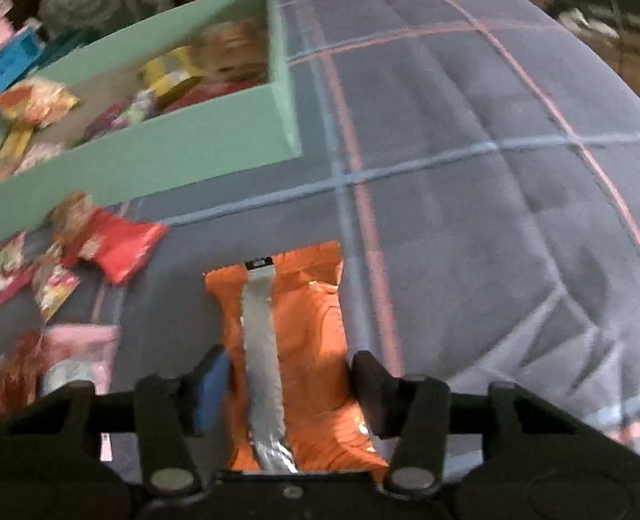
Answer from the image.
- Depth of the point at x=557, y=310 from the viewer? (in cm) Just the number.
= 16.7
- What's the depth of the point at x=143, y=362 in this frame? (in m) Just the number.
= 0.196
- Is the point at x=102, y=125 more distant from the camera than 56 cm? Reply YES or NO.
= NO.
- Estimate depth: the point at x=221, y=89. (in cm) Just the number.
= 28.1
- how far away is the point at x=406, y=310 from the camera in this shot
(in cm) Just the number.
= 18.5
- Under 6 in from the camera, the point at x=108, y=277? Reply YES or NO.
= NO.
